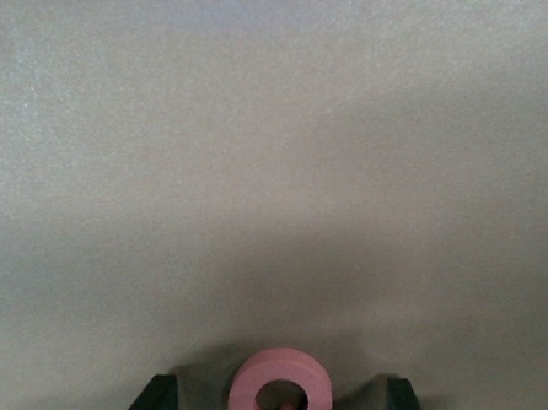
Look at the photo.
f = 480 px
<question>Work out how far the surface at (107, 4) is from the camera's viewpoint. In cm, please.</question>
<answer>approx. 13.1 cm</answer>
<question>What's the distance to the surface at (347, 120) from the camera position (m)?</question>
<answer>approx. 0.132 m</answer>
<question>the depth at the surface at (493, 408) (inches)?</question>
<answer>approx. 5.6 in</answer>
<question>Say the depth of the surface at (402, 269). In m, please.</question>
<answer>approx. 0.138 m</answer>
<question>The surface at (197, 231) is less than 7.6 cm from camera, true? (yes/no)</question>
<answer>no</answer>
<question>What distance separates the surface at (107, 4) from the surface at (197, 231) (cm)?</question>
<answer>approx. 6.5 cm</answer>
